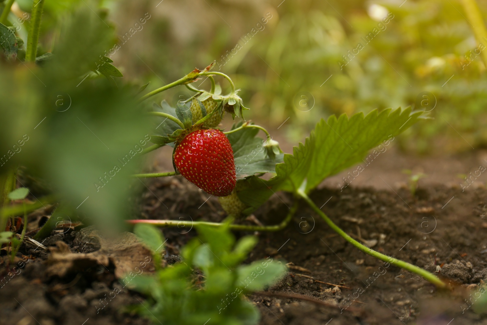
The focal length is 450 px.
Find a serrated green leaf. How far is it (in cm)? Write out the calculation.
Position in the image: (330, 151)
Endpoints: (241, 199), (421, 111)
Size in pixels = √((421 − 241)² + (199 − 111)²) = 200 px
Physical size ≈ 9.8 cm
Distance from the camera = focal length × physical size / size in pixels = 450 × 9.8 / 200 = 22.1 cm
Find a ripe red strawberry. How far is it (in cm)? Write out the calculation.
Position in the image: (207, 161)
Endpoints: (188, 134), (230, 194)
Size in pixels = √((230 − 188)² + (194 − 134)²) = 73 px
Physical size ≈ 3.1 cm
Distance from the camera = focal length × physical size / size in pixels = 450 × 3.1 / 73 = 19.1 cm
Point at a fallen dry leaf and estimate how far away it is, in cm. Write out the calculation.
Position in the image: (105, 256)
Endpoints: (46, 261), (151, 254)
Size in pixels = √((151 − 46)² + (261 − 254)²) = 105 px
Physical size ≈ 4.1 cm
Distance from the camera = focal length × physical size / size in pixels = 450 × 4.1 / 105 = 17.6 cm
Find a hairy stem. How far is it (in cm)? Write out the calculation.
Position in the image: (219, 224)
Endpoints: (127, 221), (288, 223)
Size in pixels = √((288 − 127)² + (223 − 221)²) = 161 px
Physical size ≈ 8.0 cm
Distance from the camera = focal length × physical size / size in pixels = 450 × 8.0 / 161 = 22.4 cm
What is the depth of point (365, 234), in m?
0.24
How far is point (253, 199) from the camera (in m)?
0.22
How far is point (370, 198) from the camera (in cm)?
26.0
